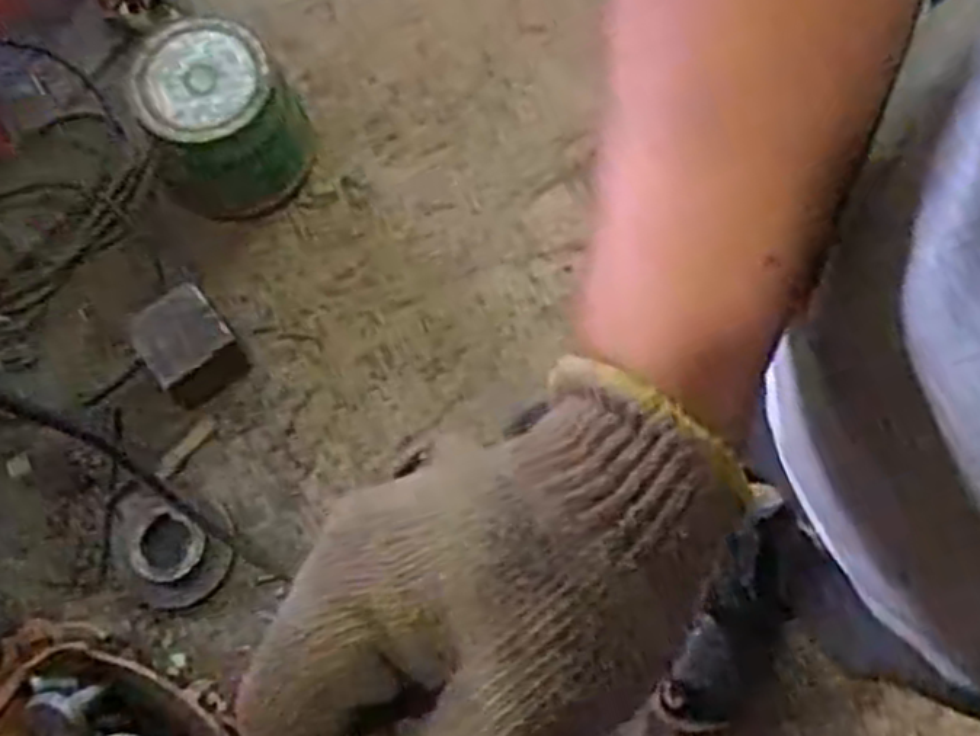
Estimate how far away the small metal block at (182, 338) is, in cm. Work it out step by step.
Endpoints: (155, 300), (219, 392)
Actual size ≈ 13.3 cm
Apparent size = √((219 - 155)² + (392 - 300)²) = 112 px
Focal length ≈ 1040 px
Depth = focal length × actual size / apparent size = 1040 × 13.3 / 112 = 123.5 cm
